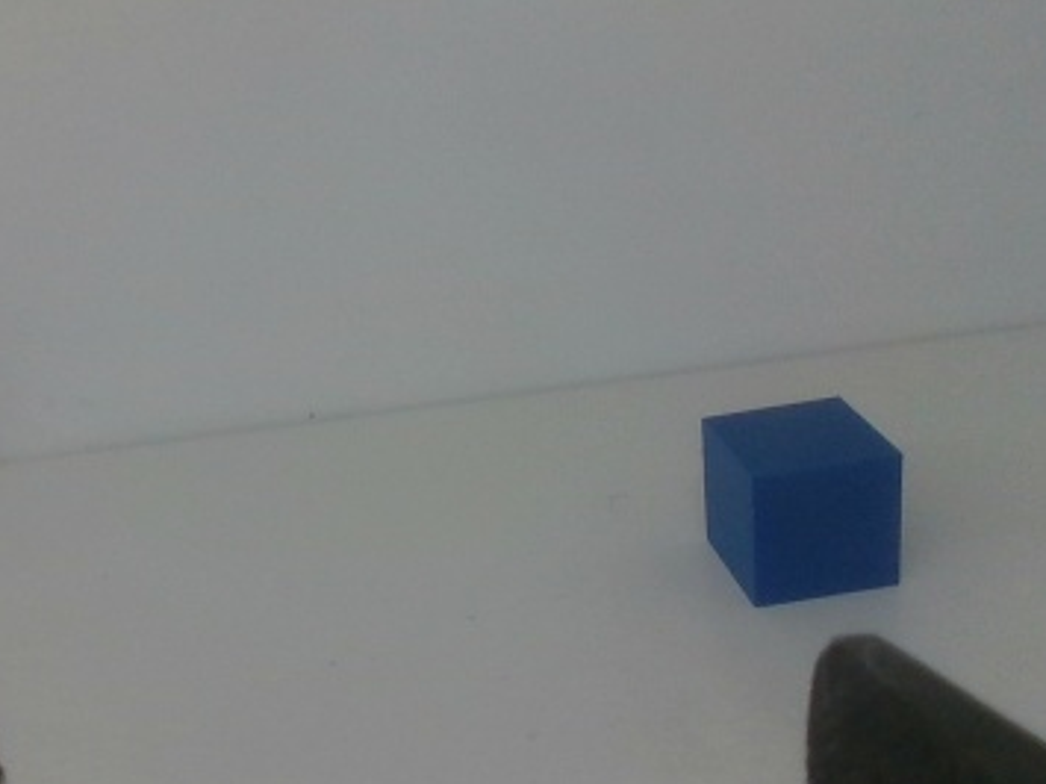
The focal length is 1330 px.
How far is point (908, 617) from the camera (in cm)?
42.7
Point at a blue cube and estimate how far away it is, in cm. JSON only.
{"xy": [802, 499], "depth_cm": 42.3}
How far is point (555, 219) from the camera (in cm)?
59.7
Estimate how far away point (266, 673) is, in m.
0.445
